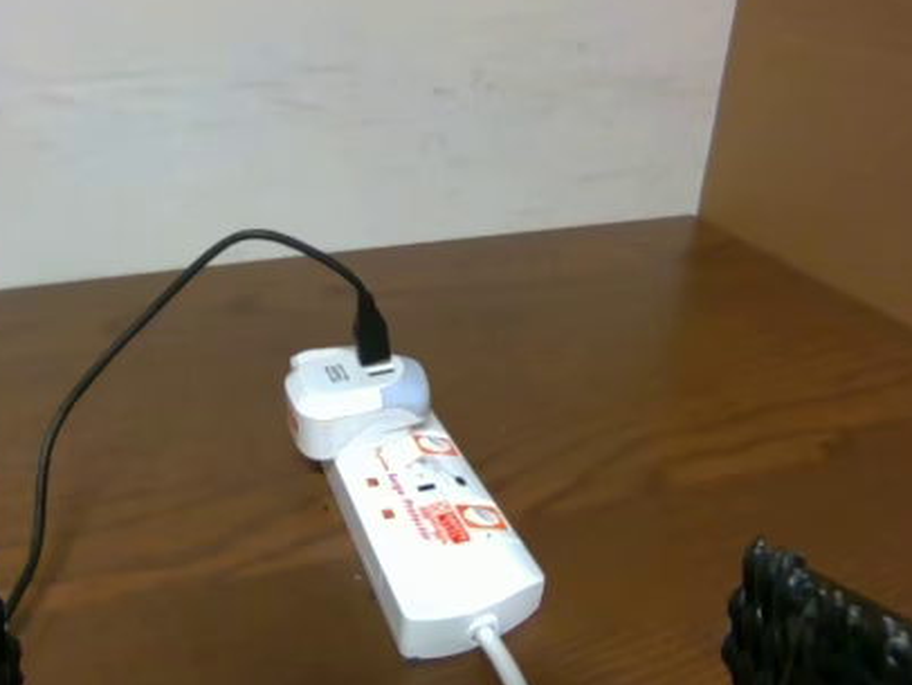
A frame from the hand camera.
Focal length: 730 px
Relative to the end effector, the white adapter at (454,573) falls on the right.
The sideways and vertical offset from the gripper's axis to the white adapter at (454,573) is 1.5 inches right and 4.8 inches down.
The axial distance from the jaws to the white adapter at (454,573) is 6.3 inches.
